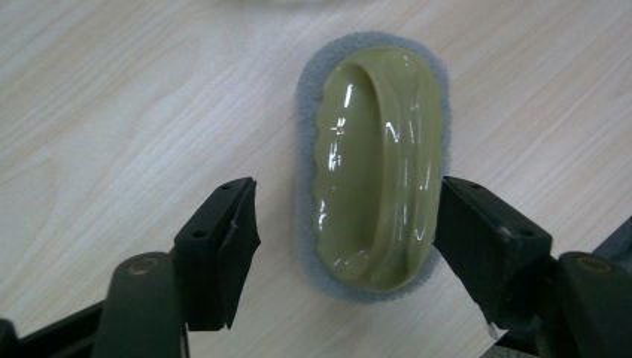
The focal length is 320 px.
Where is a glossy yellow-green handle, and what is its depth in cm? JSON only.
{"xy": [377, 151], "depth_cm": 13.9}
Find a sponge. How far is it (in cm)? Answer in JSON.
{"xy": [365, 288], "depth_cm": 15.1}
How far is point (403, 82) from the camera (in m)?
0.13
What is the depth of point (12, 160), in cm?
15.9
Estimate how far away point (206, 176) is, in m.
0.17
